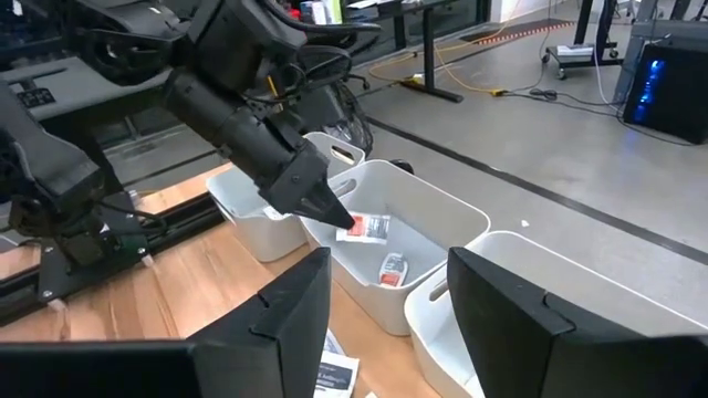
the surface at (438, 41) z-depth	450.4 cm
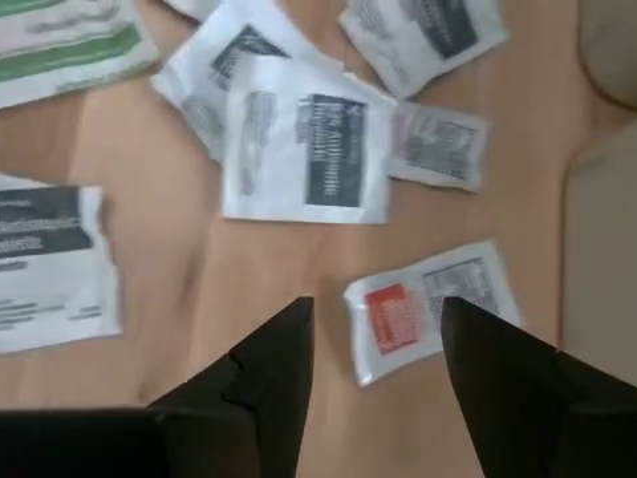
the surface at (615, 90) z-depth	17.0 cm
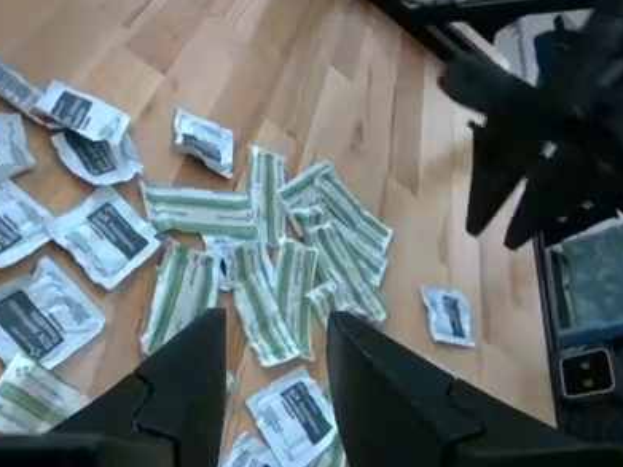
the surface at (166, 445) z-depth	5.3 cm
